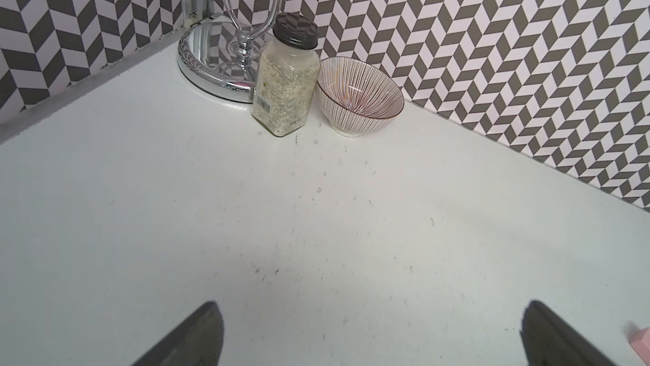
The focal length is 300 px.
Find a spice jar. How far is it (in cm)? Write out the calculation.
Pixel: (289, 63)
Edges: (272, 133), (301, 16)
Apparent size = sqrt((301 - 272)^2 + (133 - 16)^2) = 121 px
Actual size: about 12.1 cm
Distance from the camera = focal length * actual size / apparent size = 300 * 12.1 / 121 = 30.0 cm
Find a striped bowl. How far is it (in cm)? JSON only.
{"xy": [361, 99], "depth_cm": 41.5}
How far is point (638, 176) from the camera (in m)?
0.56
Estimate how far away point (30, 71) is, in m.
0.30
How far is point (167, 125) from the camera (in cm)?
30.2
